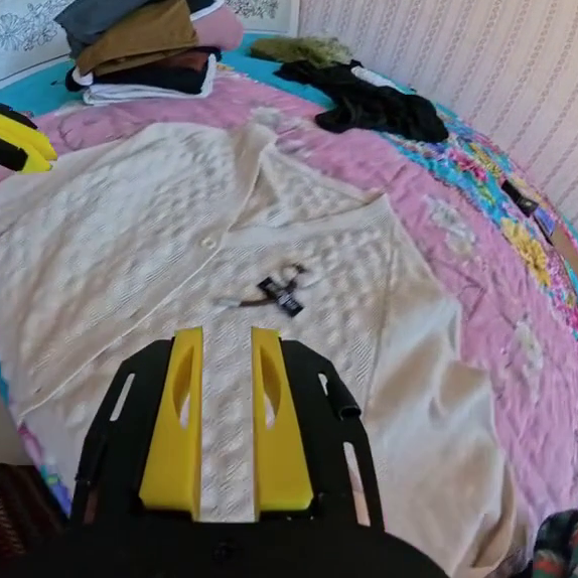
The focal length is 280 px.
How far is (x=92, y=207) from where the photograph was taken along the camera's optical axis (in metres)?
0.312

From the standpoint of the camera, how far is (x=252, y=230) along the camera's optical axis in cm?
36.2

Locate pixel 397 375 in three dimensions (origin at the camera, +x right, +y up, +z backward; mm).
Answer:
(119, -87, -289)

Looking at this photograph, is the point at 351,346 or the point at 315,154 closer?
the point at 351,346

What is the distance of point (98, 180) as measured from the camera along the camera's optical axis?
1.086ft

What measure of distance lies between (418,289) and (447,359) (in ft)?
0.318

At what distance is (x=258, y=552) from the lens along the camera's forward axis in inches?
1.49

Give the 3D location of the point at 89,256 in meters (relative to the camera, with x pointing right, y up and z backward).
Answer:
(-0.224, 0.045, -0.272)

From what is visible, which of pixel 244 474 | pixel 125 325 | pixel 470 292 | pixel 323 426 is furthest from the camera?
pixel 470 292

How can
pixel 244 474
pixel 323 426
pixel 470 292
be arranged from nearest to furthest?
pixel 323 426
pixel 244 474
pixel 470 292

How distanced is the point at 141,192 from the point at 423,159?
0.692 meters

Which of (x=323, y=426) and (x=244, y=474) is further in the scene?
(x=244, y=474)

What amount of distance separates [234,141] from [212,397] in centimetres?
43.9

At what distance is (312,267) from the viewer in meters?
0.347

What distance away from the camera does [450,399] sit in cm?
28.8

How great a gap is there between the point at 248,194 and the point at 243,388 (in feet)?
0.919

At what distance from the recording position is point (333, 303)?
321mm

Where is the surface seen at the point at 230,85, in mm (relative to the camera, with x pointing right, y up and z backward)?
(-129, 559, -665)

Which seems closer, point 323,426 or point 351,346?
point 323,426

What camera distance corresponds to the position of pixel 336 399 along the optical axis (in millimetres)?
83

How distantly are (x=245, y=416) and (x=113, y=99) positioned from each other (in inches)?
28.63

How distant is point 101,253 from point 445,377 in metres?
0.427

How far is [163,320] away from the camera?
0.257 m
